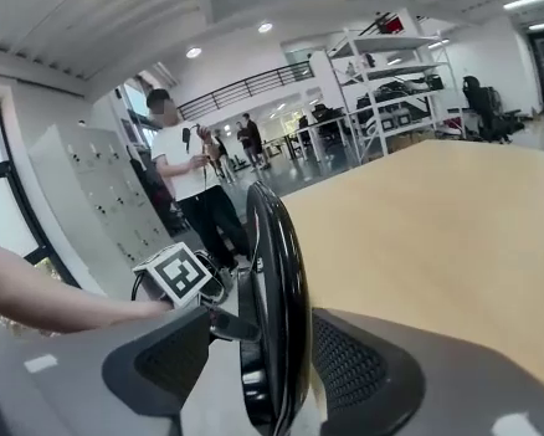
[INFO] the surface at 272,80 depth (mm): 6399
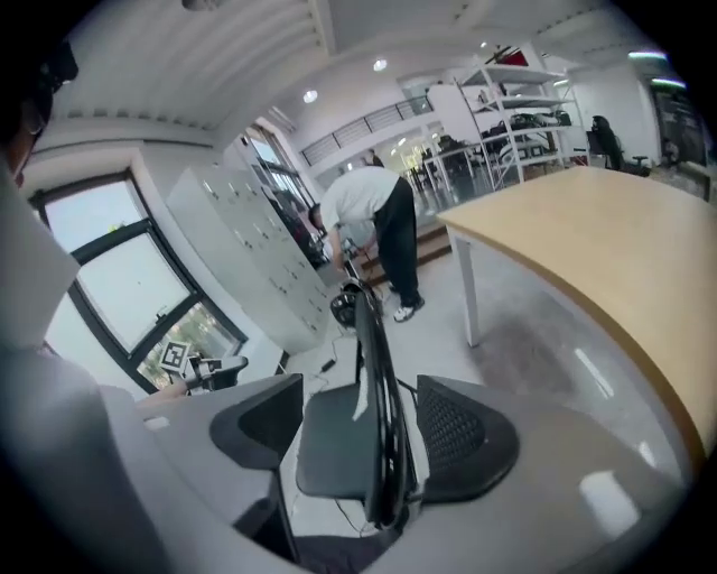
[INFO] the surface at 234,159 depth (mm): 1860
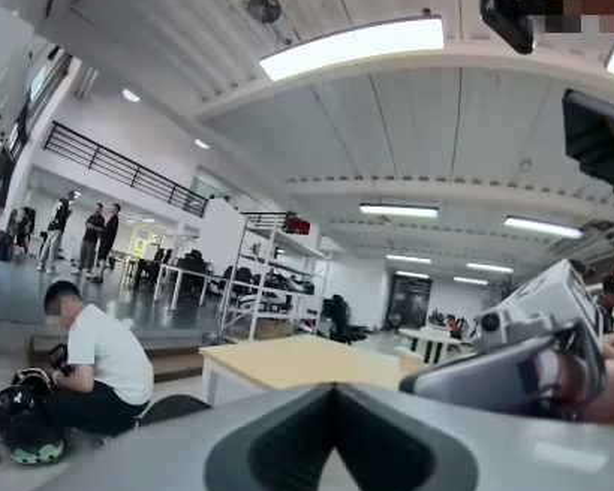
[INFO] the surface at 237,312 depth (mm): 2946
